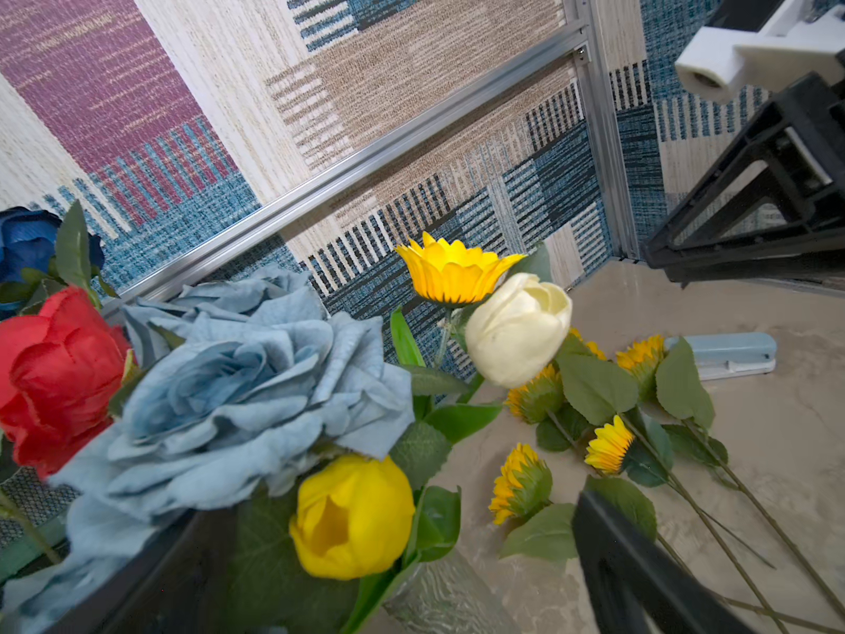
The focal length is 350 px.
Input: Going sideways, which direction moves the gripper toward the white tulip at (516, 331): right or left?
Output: right
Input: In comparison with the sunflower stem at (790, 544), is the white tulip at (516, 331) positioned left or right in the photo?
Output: left
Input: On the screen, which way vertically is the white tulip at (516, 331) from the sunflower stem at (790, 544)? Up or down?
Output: up
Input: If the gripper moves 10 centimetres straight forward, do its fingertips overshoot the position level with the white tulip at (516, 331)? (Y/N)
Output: Y.
